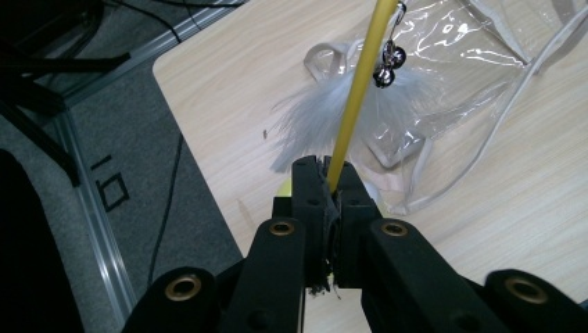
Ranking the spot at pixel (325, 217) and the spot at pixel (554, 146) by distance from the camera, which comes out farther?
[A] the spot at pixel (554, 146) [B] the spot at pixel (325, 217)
A
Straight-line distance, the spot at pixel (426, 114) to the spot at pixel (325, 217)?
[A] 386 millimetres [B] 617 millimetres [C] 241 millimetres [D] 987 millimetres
A
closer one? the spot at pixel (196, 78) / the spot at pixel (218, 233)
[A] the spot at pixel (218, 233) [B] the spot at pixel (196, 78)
B
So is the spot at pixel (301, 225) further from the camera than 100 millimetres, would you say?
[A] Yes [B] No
B
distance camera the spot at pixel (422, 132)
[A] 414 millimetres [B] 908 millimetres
A
